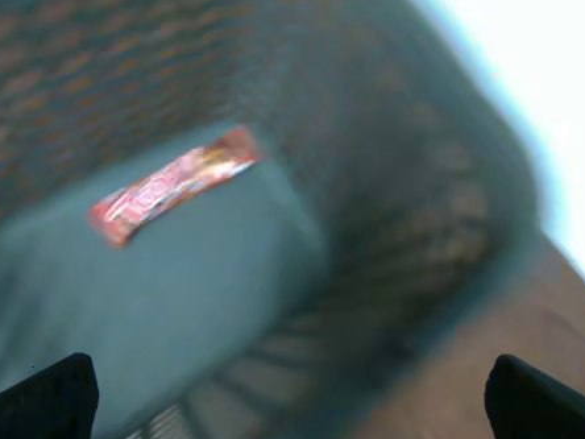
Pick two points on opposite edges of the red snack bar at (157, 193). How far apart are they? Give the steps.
Real size: about 18.8 cm
Edge pixels: (99, 230), (252, 136)
Apparent size = sqrt((252 - 99)^2 + (230 - 136)^2) = 180 px
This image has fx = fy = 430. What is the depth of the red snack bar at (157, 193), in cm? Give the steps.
Distance = focal length * real size / apparent size = 430 * 18.8 / 180 = 44.9 cm
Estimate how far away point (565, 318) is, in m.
0.571
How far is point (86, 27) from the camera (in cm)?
27.2
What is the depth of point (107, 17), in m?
0.275
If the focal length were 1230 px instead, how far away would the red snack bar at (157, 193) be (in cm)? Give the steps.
Distance = focal length * real size / apparent size = 1230 * 18.8 / 180 = 128.5 cm
